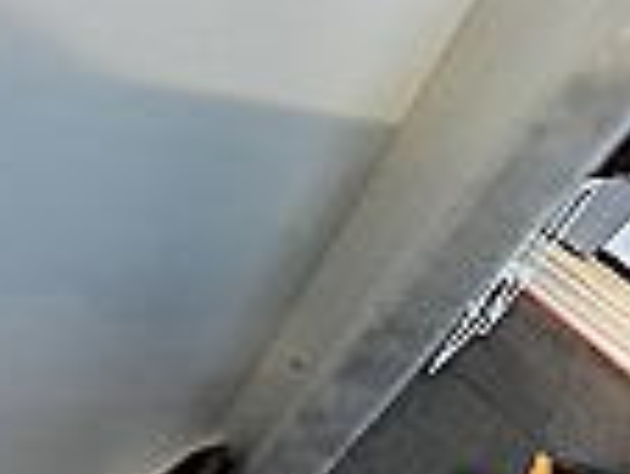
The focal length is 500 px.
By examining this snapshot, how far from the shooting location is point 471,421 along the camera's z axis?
1650 millimetres

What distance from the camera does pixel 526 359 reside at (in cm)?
214.4

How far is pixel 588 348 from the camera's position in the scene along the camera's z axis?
2.516 m

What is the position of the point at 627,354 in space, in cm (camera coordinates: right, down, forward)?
(164.2, 61.9, 267.1)

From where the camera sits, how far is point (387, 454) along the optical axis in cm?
138.3

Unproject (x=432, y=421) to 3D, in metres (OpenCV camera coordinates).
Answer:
(0.367, 0.581, 1.567)

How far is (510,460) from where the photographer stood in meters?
1.582

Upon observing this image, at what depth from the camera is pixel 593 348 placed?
8.346 ft

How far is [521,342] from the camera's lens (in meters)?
2.241

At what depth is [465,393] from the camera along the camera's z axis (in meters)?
1.761

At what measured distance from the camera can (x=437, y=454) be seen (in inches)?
57.50
